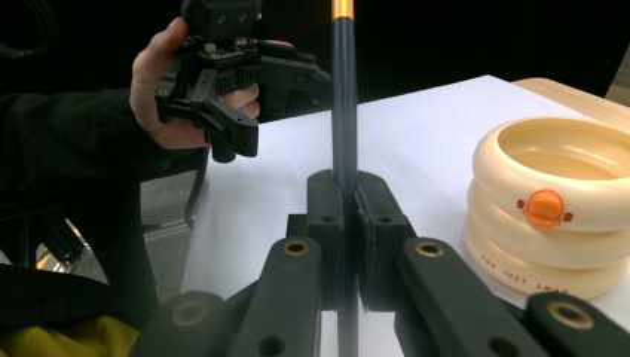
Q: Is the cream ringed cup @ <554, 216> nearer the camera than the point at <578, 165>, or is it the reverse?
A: cream ringed cup @ <554, 216>
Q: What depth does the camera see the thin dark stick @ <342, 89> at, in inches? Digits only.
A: 3.6
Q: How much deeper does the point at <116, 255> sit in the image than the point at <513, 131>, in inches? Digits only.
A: 8.3
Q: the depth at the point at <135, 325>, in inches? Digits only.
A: 15.5
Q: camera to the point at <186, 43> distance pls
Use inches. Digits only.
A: 9.6
